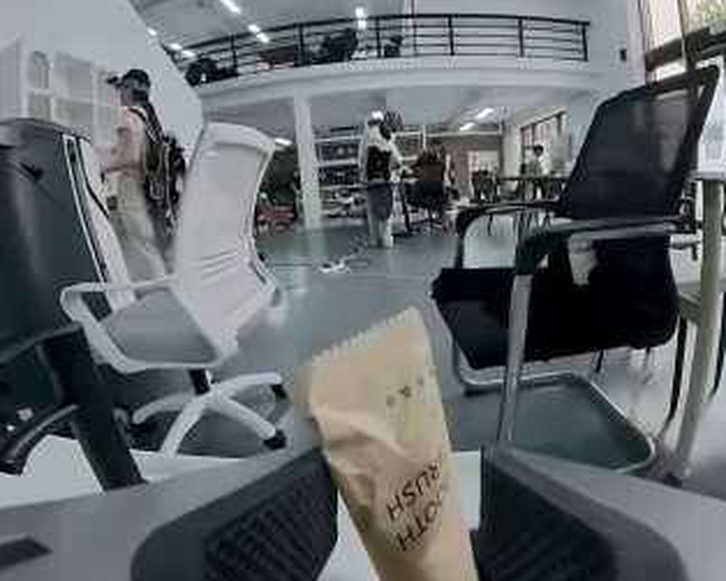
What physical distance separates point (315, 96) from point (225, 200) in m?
5.314

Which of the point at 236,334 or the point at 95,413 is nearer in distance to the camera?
the point at 95,413

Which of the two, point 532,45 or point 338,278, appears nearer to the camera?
point 338,278

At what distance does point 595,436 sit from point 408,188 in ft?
14.091

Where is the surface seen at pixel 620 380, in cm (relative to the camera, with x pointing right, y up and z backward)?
(96.2, -35.0, -109.3)

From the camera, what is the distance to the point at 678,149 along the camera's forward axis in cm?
50.1

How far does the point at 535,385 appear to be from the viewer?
115.3cm

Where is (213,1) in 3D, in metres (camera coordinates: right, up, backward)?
(-2.737, 4.964, -4.907)

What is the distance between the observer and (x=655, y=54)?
10.981 feet

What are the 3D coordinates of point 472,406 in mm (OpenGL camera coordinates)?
(356, -385, -1087)

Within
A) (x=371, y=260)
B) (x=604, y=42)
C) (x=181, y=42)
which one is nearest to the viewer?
(x=371, y=260)

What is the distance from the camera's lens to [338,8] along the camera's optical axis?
5069 mm

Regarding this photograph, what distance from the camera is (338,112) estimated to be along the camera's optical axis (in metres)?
5.655

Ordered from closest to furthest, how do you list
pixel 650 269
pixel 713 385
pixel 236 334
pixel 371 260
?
pixel 650 269
pixel 236 334
pixel 713 385
pixel 371 260

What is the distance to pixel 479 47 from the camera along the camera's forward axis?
474.6 cm

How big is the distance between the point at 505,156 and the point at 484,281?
18.006 ft

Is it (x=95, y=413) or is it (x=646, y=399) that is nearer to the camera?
(x=95, y=413)

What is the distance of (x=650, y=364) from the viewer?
1.162 metres

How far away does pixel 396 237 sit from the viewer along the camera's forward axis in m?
4.555

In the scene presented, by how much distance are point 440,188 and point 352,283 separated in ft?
8.426

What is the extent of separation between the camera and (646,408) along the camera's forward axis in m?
0.924

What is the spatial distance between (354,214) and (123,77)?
4069mm

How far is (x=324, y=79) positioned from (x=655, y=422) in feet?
19.567
